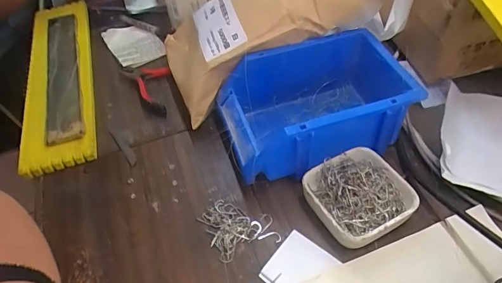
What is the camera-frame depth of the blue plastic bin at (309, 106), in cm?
40.6
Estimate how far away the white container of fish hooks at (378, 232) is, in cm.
35.5
